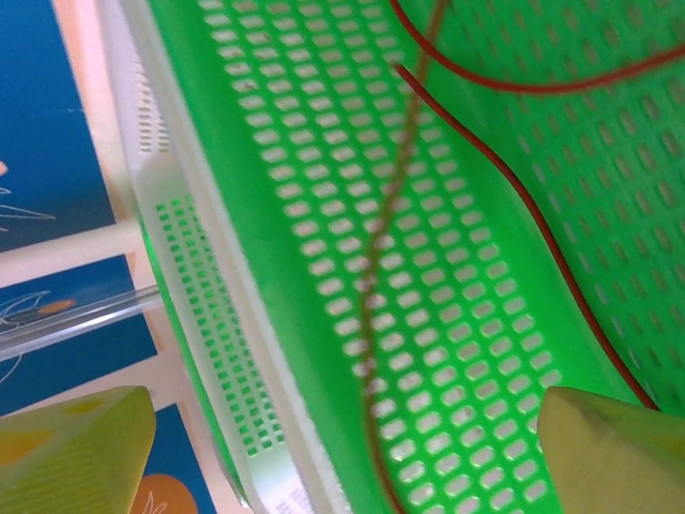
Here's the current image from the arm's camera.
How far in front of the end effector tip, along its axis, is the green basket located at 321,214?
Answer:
Something like 7.0 centimeters.
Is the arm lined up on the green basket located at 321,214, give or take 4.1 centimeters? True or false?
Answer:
true
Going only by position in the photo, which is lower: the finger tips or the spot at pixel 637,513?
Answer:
In the photo, the spot at pixel 637,513 appears lower than the finger tips.
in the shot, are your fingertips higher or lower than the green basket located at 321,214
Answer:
In the shot, the fingertips appear lower than the green basket located at 321,214.
